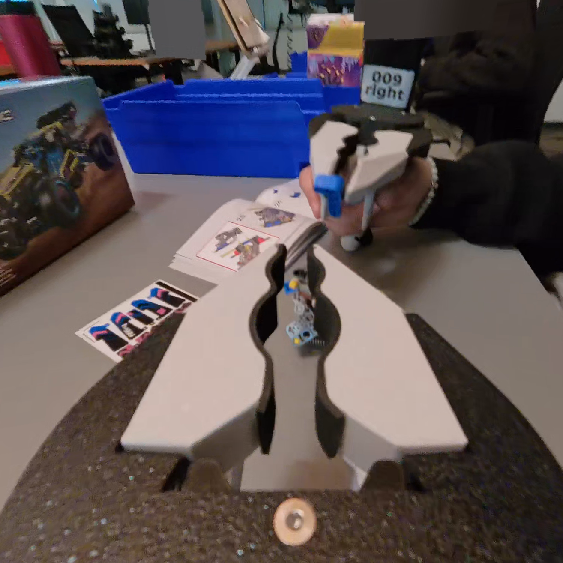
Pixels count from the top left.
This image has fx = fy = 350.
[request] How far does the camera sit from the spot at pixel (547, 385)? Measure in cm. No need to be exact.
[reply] 20 cm
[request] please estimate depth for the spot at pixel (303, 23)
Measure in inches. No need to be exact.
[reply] 182 in
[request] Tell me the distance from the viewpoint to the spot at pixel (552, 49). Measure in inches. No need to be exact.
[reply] 34 in
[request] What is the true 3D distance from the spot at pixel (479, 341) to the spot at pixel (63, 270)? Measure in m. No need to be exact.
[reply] 0.36 m
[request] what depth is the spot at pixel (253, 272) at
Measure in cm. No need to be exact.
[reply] 12 cm
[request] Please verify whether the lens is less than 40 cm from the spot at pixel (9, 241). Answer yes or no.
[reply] Yes
